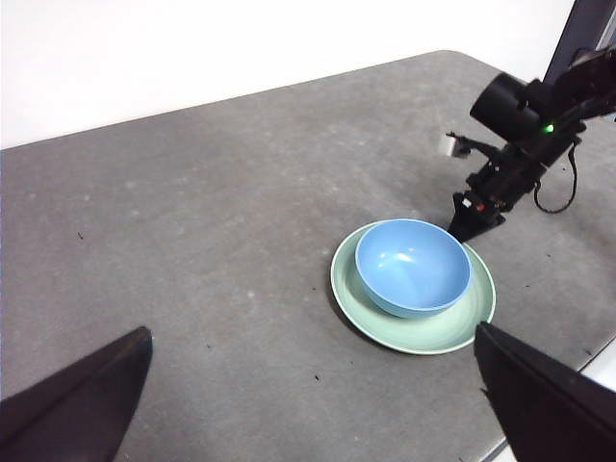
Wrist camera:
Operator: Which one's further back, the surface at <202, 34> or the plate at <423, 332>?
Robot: the surface at <202, 34>
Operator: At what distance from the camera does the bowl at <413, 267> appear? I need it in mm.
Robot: Roughly 578 mm from the viewpoint.
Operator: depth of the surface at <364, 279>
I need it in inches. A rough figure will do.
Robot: Close to 20 in.
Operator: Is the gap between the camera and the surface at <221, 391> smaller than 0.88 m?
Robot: Yes
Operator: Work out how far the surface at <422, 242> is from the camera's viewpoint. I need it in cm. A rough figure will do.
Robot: Approximately 59 cm.
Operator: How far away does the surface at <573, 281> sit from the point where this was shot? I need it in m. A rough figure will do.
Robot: Its depth is about 0.60 m.
